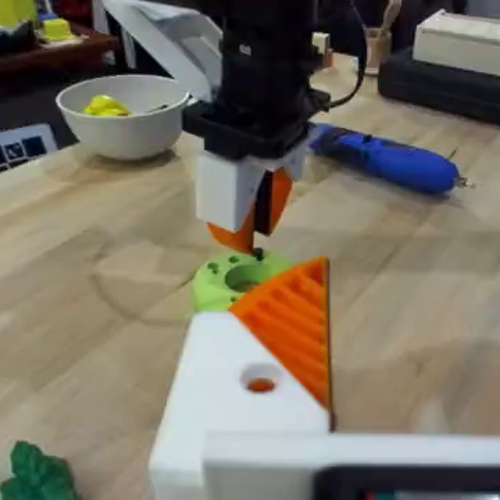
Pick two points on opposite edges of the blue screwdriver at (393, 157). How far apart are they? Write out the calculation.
Real size ≈ 4.3 cm
Endpoints: (386, 179), (398, 143)
Apparent size = √((398 - 386)² + (179 - 143)²) = 38 px
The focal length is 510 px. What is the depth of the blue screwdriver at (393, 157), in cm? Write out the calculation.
Distance from the camera = focal length × real size / apparent size = 510 × 4.3 / 38 = 57.7 cm
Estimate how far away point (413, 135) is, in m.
0.729
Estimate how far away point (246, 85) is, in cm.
31.7
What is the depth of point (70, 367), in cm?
36.3
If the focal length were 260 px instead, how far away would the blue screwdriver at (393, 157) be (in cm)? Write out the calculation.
Distance from the camera = focal length × real size / apparent size = 260 × 4.3 / 38 = 29.4 cm
